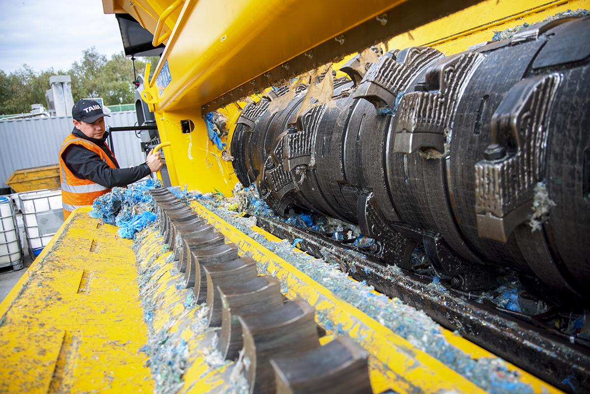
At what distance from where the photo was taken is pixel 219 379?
80 centimetres

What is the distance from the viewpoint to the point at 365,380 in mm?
622

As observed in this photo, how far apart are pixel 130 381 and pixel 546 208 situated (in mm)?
1015

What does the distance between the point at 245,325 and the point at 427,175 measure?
69cm

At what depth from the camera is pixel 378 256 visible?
59.4 inches

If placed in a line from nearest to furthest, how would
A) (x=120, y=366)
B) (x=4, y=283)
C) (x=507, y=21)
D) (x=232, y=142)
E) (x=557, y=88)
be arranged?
(x=557, y=88) → (x=120, y=366) → (x=507, y=21) → (x=232, y=142) → (x=4, y=283)

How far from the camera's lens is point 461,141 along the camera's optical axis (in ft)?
3.30

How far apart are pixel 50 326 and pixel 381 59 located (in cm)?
124

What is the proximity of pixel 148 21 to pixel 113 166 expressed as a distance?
4.17 feet

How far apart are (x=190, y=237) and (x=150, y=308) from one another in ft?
0.92

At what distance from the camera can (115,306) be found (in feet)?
4.47

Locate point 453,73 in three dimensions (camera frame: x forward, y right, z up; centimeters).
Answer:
(104, 42, 33)

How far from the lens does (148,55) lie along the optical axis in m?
4.55

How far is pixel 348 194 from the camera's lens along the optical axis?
1.64 meters

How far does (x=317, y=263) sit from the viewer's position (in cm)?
141

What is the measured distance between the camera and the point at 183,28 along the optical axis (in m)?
1.78

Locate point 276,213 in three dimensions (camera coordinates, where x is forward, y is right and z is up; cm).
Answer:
(245, -11, -10)

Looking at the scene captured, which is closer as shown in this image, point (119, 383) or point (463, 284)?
point (119, 383)

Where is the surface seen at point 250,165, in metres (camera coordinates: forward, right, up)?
(2.88, -0.32, 0.23)

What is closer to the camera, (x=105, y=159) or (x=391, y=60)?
(x=391, y=60)

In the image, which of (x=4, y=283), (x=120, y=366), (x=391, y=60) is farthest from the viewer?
(x=4, y=283)

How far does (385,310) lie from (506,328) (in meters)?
0.31

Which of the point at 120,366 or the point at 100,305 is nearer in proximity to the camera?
the point at 120,366
